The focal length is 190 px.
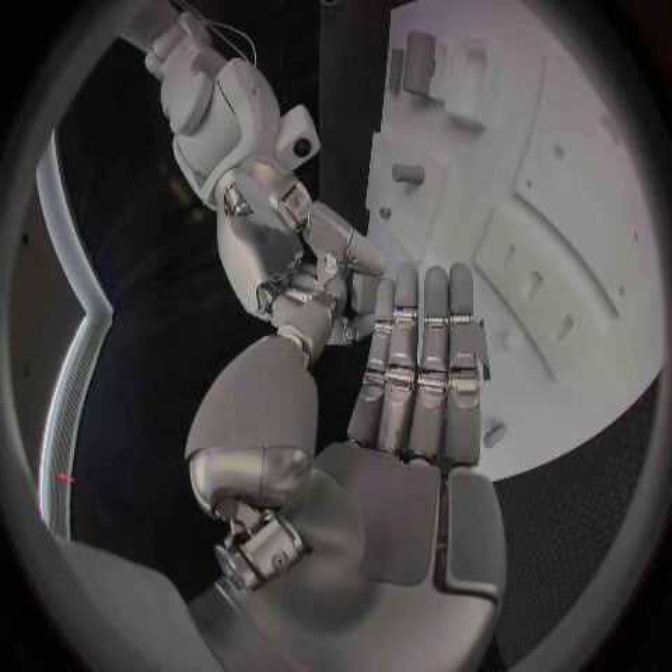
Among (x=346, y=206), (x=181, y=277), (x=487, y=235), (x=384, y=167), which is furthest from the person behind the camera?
(x=181, y=277)

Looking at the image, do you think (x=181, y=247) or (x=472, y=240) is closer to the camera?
(x=472, y=240)

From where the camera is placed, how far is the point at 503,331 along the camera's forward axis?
0.139 m

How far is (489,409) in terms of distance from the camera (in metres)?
0.167

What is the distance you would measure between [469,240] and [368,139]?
0.246m

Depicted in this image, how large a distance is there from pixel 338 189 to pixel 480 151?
41.5 cm

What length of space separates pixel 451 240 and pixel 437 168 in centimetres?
6.2

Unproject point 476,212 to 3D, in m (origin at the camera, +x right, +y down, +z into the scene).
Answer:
(0.127, -0.092, 0.136)

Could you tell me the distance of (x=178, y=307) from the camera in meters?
1.100

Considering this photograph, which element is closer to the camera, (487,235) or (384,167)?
(487,235)

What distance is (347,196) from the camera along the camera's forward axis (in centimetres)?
41.8

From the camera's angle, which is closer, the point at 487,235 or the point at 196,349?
the point at 487,235

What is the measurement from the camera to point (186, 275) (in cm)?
124.4

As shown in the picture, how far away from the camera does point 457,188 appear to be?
0.148 m

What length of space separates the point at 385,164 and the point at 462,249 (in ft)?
0.488

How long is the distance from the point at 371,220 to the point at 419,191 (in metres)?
0.152

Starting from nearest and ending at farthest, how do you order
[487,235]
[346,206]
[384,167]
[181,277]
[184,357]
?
[487,235]
[384,167]
[346,206]
[184,357]
[181,277]

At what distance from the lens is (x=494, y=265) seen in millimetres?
129

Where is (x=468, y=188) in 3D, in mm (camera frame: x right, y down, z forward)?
(122, -112, 136)

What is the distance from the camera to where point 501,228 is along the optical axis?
113mm

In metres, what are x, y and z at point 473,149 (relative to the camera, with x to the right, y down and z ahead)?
(0.121, -0.135, 0.115)

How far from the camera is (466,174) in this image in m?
0.132

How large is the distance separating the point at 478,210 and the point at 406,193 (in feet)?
0.319
